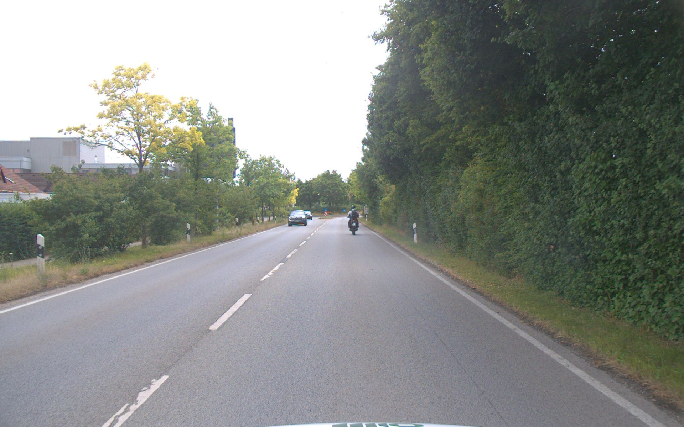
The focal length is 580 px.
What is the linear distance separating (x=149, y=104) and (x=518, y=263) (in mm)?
15302

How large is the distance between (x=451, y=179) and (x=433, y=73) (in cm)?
816

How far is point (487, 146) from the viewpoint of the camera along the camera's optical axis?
1416 centimetres

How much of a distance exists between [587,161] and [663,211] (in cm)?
151

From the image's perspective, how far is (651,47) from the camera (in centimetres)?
659

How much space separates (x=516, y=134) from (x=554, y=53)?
3090 millimetres

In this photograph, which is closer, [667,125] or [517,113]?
[667,125]

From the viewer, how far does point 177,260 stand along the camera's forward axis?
18.2 m

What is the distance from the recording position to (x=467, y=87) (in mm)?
10980

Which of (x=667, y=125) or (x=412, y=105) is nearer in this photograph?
(x=667, y=125)

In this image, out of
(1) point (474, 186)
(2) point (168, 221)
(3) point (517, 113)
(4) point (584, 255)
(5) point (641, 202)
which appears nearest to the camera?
(5) point (641, 202)

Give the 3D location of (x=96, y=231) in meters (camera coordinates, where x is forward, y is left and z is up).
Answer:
(17.51, 7.66, -0.61)

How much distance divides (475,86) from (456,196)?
6734mm

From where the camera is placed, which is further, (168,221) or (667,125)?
(168,221)

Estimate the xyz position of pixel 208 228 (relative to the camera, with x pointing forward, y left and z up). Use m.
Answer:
(32.90, 7.95, -1.00)

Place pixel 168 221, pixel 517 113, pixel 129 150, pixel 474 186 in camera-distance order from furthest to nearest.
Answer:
pixel 168 221
pixel 129 150
pixel 474 186
pixel 517 113

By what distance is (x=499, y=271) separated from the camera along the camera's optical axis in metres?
13.6

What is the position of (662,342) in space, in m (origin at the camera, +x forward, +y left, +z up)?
(6.45, -3.53, -1.42)

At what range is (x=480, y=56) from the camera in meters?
9.37

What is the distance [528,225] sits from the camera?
11.1m

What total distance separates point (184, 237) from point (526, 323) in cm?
2310

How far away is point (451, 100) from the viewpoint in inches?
436

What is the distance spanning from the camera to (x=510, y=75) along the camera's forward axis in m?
10.0
